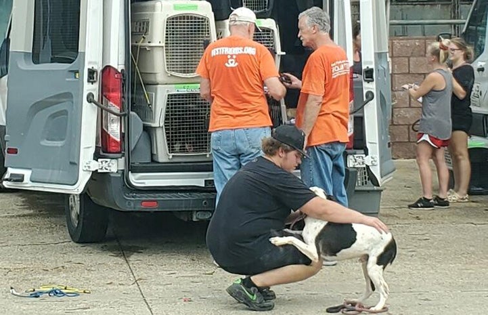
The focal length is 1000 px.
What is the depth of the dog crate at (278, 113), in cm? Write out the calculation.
Opposite edges: (269, 97), (274, 127)
True size ≈ 24.3 cm
Apparent size = √((274 - 269)² + (127 - 97)²) = 30 px
Depth = focal length · true size / apparent size = 1000 · 24.3 / 30 = 810.0 cm
